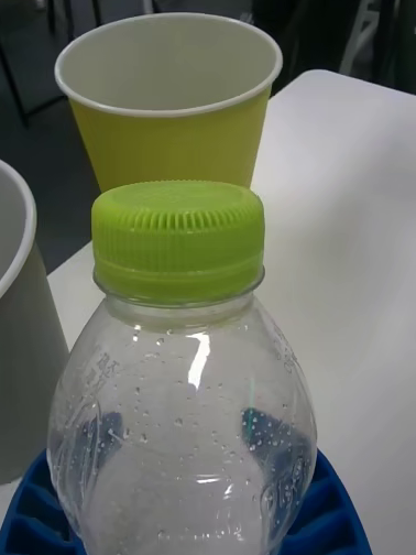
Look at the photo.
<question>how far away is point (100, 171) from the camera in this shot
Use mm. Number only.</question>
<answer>424</answer>
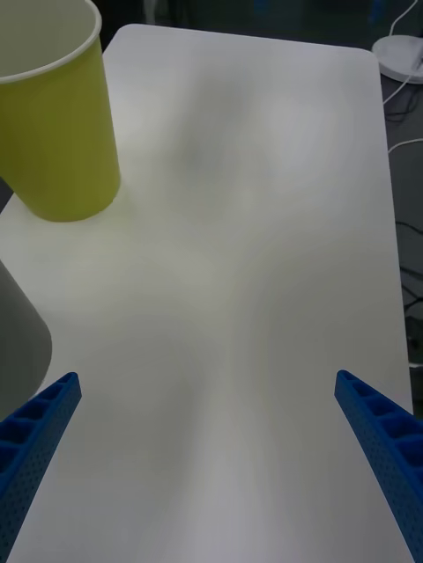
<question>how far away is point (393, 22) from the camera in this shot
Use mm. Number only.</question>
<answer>2349</answer>
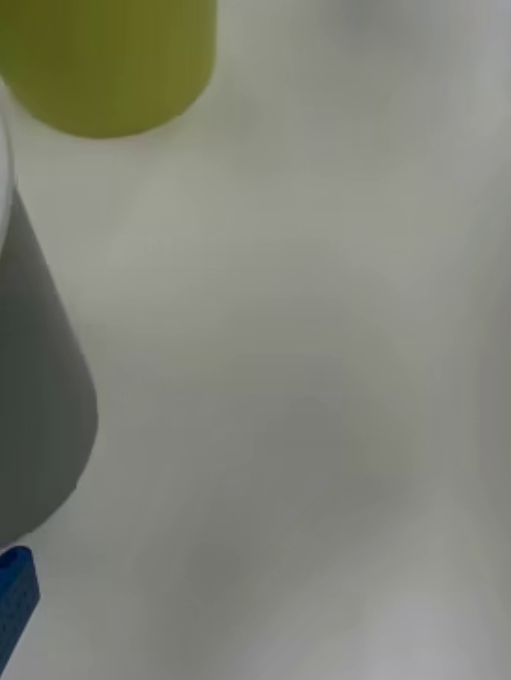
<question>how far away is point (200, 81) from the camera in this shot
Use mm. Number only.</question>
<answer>534</answer>
